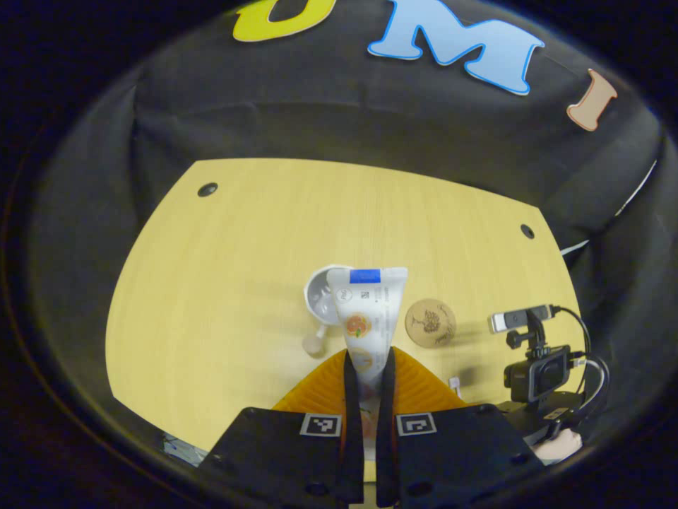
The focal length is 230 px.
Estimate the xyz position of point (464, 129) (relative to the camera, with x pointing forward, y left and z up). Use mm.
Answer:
(421, -306, 372)

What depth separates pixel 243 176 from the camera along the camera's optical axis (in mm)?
596

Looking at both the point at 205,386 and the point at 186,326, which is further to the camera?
the point at 186,326

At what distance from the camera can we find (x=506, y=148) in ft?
1.380

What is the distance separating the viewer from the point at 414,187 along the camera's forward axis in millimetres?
575

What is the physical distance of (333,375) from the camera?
0.106 meters

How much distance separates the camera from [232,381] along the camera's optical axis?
28.6cm

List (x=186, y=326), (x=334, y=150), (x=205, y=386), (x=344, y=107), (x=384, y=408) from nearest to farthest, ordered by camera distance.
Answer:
1. (x=384, y=408)
2. (x=205, y=386)
3. (x=186, y=326)
4. (x=344, y=107)
5. (x=334, y=150)

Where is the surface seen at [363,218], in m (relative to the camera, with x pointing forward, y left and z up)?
(0.497, -0.054, 0.092)

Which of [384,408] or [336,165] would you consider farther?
[336,165]

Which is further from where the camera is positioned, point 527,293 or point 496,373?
point 527,293

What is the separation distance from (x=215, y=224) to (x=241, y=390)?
0.415 metres

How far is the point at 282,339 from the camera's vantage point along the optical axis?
0.337 m

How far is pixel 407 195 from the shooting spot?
0.552 metres

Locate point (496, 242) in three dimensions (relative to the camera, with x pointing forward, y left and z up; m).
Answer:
(0.469, -0.398, 0.036)

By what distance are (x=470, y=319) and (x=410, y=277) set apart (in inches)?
6.03

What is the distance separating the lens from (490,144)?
430 millimetres

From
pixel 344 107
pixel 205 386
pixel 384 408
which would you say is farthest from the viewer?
pixel 344 107

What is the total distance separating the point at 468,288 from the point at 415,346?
0.182 meters

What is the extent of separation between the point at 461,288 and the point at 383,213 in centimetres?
26.1

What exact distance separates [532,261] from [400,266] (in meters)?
0.398

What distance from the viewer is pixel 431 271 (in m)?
0.421

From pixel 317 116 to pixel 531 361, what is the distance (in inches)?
28.64
